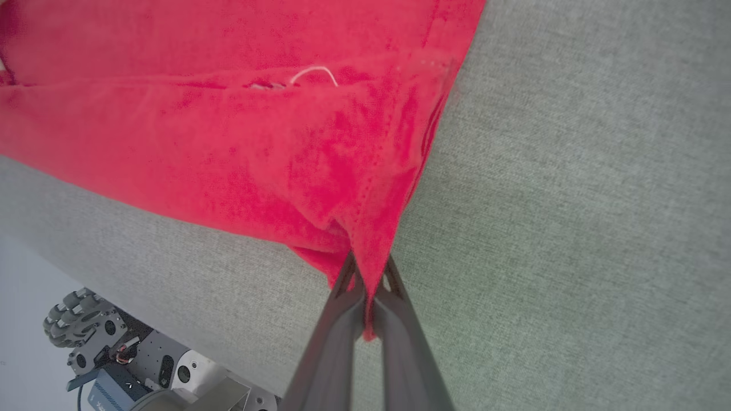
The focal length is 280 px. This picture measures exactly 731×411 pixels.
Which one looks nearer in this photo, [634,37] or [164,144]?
[634,37]

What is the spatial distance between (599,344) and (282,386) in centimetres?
15.8

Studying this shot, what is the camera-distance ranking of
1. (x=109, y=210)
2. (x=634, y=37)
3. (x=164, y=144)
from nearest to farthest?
1. (x=634, y=37)
2. (x=164, y=144)
3. (x=109, y=210)

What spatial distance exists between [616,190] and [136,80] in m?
0.23

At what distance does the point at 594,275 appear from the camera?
113mm

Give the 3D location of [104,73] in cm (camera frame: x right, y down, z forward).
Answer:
(-14.6, -8.6, 15.0)

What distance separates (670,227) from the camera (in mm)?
106

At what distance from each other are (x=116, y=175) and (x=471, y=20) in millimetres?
188

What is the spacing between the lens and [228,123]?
129 millimetres

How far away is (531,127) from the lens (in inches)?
4.42

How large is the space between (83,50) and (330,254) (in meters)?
0.19

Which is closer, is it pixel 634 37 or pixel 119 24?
pixel 634 37

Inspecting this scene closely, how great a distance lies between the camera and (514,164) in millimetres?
115

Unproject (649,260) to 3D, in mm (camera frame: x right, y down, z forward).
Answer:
(114, 13, 108)

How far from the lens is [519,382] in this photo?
4.92 inches

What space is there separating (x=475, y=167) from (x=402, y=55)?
0.180 ft

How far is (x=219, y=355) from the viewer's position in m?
0.17

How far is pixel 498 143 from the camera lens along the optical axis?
0.378ft

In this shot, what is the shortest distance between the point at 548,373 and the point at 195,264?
7.41 inches

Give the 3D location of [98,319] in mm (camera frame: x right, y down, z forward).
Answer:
(-447, 155, 452)

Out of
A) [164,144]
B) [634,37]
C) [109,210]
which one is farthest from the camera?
[109,210]

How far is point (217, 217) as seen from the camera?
0.14 m

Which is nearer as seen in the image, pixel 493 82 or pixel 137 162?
pixel 493 82
